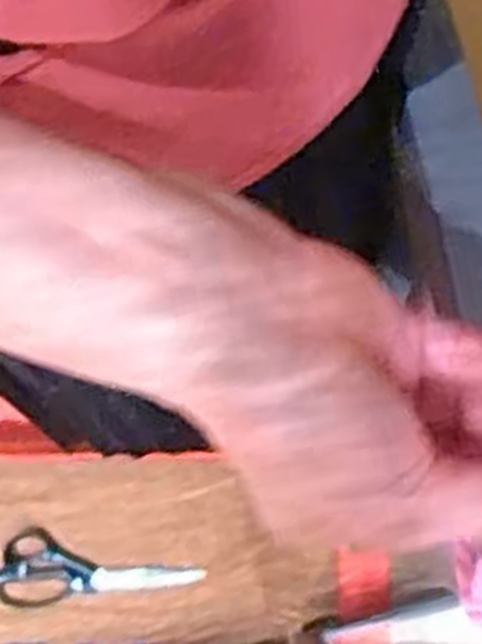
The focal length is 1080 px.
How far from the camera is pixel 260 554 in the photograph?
104.8 cm

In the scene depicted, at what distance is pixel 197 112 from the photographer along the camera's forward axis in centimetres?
41.0

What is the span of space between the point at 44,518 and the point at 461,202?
2.291ft

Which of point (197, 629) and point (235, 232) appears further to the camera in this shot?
point (197, 629)

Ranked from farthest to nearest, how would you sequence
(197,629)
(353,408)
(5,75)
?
1. (197,629)
2. (5,75)
3. (353,408)

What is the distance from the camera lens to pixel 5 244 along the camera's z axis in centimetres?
27.6

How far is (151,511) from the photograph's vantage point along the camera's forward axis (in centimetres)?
106.5

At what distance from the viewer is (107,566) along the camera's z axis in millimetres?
1049

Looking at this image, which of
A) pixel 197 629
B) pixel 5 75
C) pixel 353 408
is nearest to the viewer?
pixel 353 408

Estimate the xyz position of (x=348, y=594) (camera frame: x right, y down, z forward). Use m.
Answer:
(0.103, 0.259, 1.045)

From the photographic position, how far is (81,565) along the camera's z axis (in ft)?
3.430

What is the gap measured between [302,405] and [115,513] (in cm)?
81.8

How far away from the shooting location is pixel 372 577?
1.049 metres

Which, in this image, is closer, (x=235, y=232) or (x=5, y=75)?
(x=235, y=232)

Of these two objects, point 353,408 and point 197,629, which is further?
point 197,629

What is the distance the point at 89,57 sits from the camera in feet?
1.201

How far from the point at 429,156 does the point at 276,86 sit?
108 mm

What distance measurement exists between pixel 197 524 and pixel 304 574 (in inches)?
4.45

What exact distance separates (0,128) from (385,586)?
0.851 meters

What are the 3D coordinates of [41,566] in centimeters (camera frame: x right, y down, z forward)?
(-19.0, 23.3, 105.2)

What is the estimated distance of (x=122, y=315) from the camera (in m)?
0.277

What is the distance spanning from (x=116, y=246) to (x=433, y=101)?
29.6 centimetres

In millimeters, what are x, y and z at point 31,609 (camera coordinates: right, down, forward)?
(-199, 272, 1047)
